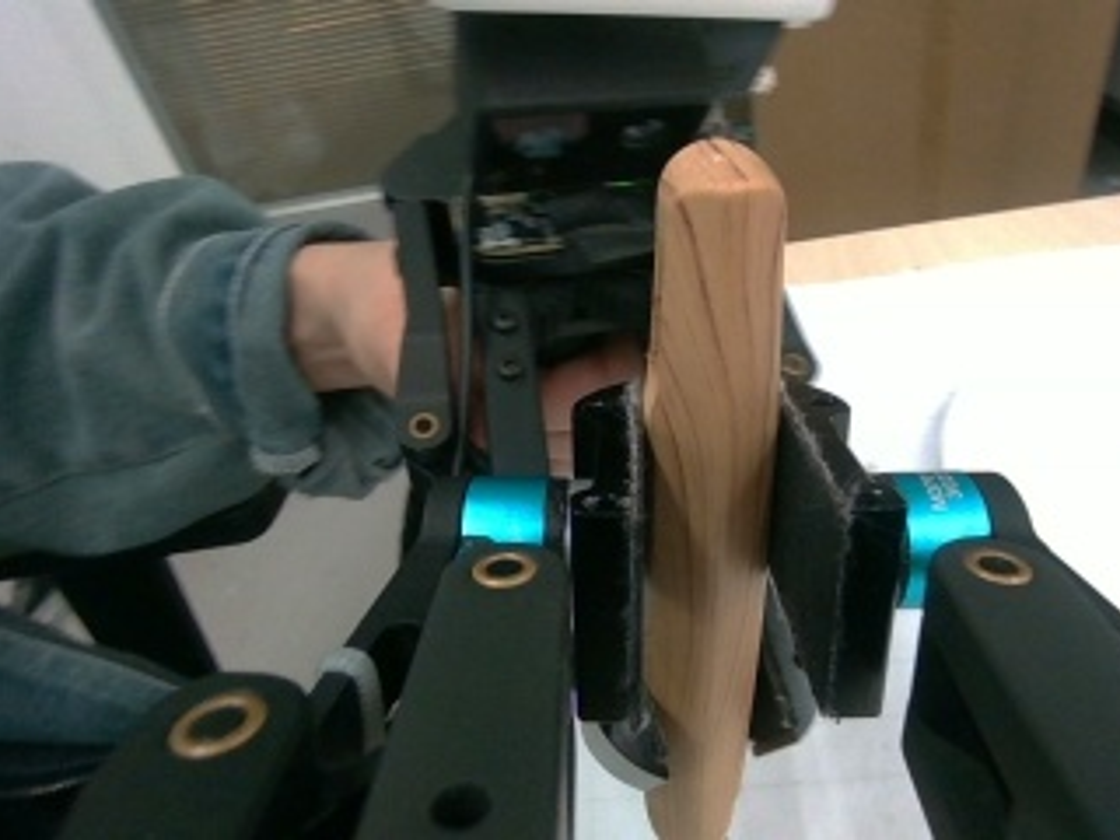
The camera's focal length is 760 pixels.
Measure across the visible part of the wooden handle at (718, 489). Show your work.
True size ≈ 1.4 cm
Edge pixels: (656, 487), (771, 491)
Apparent size = √((771 - 656)² + (491 - 487)²) = 115 px
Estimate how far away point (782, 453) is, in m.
0.090
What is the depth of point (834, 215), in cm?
187.2
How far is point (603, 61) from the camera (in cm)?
13.7
